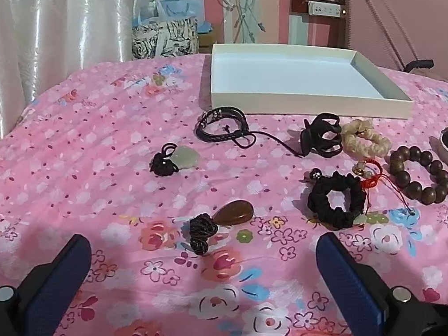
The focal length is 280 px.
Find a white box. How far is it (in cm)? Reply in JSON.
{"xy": [257, 78], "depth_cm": 46.2}
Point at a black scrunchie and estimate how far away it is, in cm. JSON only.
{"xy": [338, 218], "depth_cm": 20.9}
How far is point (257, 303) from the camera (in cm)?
17.1
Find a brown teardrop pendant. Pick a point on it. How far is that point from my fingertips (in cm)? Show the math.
Where the fingertips would meet: at (200, 232), depth ≈ 13.1 cm
Brown teardrop pendant: at (240, 210), depth ≈ 23.7 cm
Ahead = object depth − fingertip depth = 23.7 − 13.1 = 10.6 cm
Right of the fingertips ≈ 3.5 cm
Down from the fingertips ≈ 1.0 cm
Straight-line distance = √(ahead² + right² + down²) = √(10.6² + 3.5² + 1.0²) = 11.2 cm
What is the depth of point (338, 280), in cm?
8.3
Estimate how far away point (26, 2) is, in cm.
37.2
